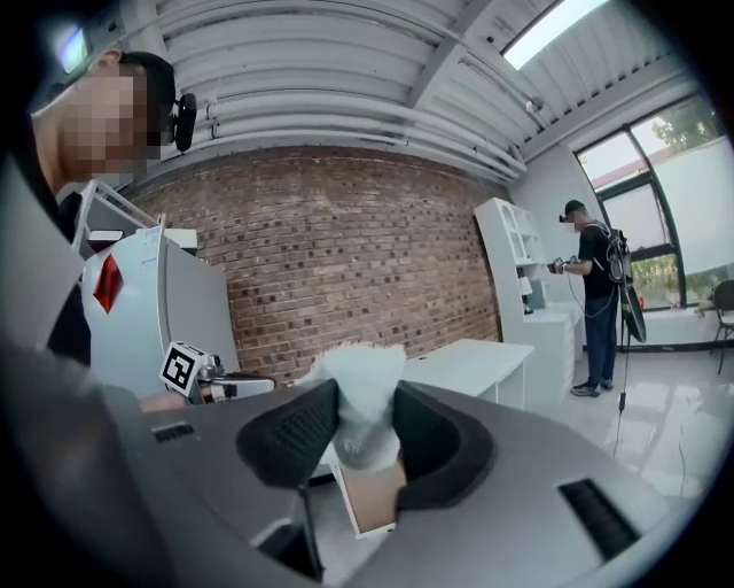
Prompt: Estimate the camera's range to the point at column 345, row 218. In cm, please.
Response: 114.2 cm

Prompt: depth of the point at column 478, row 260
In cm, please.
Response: 154.8 cm

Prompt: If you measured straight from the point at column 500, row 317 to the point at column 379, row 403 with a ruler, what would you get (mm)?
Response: 2019 mm

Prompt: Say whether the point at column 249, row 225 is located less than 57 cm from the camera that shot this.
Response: no

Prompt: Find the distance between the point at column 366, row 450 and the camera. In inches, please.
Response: 3.9 in

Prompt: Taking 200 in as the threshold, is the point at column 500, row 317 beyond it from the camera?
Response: no

